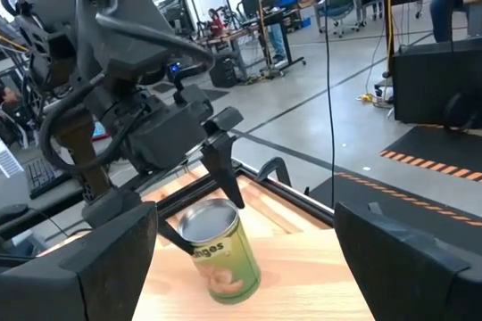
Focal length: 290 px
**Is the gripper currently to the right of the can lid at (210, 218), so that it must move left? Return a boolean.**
True

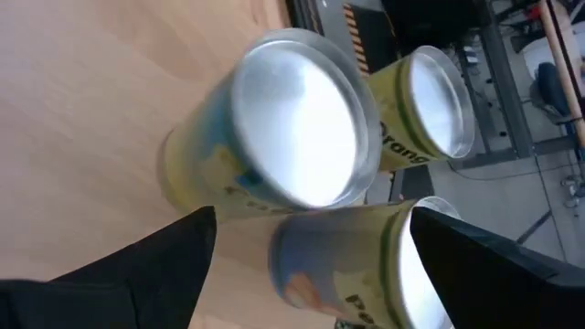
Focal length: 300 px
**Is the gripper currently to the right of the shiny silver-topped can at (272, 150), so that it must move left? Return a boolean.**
True

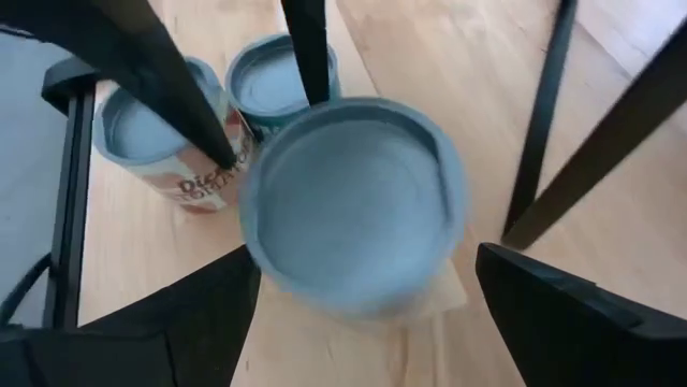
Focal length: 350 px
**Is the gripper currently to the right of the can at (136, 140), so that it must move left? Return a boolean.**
True

